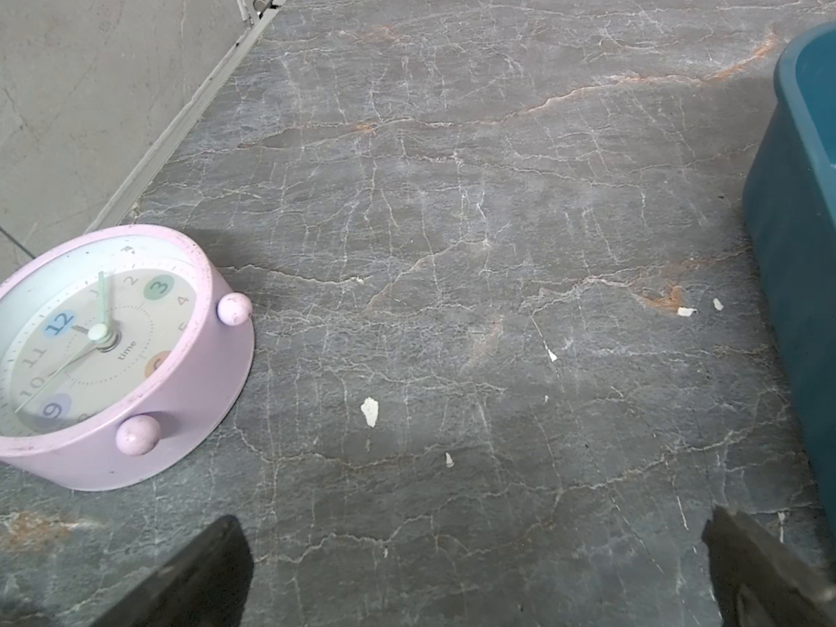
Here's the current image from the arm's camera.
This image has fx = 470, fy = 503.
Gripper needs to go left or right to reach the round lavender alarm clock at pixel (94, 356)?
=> left
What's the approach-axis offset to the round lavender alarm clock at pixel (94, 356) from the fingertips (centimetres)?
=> 7.3
